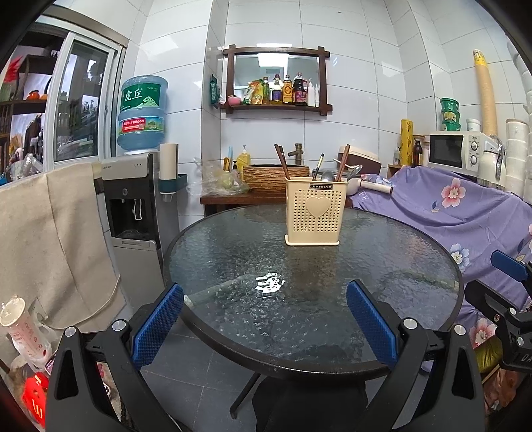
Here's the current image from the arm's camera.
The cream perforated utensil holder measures 0.134 m across.
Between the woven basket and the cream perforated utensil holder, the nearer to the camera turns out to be the cream perforated utensil holder.
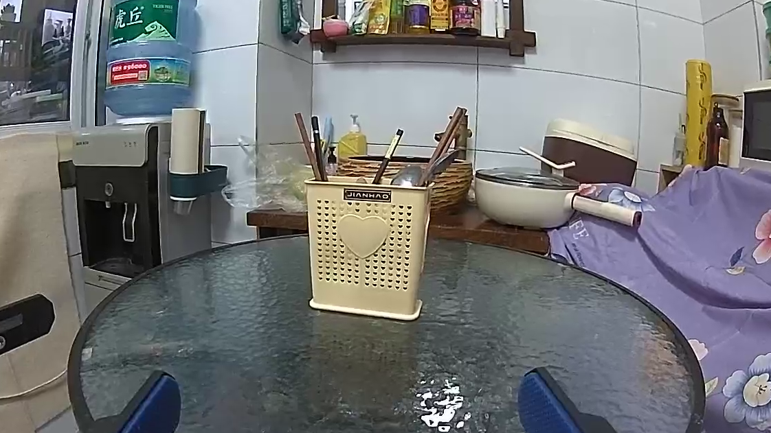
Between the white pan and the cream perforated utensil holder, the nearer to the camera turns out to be the cream perforated utensil holder.
